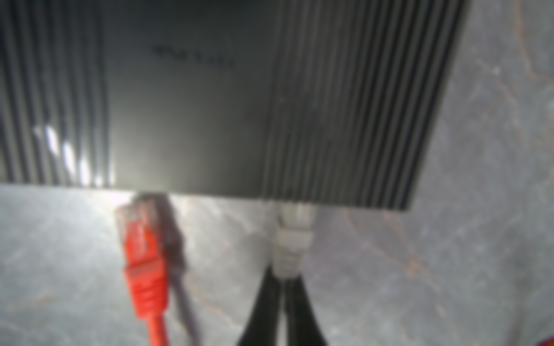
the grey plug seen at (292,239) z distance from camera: 2.8in
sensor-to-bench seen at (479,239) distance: 4.4in
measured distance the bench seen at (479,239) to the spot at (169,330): 6.8in
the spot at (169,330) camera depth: 3.8in
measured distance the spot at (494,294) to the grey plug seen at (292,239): 6.0in
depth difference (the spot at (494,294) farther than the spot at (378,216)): 1.1in
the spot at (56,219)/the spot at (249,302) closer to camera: The spot at (56,219)
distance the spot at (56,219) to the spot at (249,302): 3.5in
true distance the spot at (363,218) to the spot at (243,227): 2.3in
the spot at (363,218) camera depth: 3.8in
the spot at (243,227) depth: 3.5in
